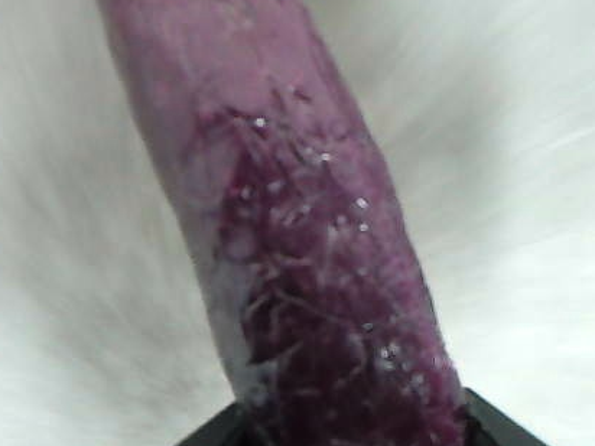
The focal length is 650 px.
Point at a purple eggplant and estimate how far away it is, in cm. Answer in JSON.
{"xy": [270, 165], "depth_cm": 9.2}
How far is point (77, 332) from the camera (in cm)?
16.8
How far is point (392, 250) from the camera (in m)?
0.097
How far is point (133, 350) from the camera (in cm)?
17.1
